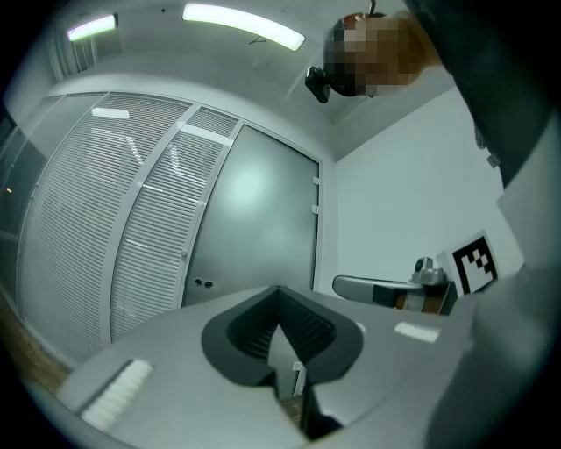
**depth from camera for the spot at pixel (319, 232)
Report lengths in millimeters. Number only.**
1020

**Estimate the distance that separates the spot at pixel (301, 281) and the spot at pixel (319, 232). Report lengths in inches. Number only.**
15.6

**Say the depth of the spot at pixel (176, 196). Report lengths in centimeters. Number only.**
61.6

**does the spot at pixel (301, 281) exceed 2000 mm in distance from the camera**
no

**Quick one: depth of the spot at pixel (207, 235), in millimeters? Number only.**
671

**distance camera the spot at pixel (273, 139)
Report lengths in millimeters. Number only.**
1075

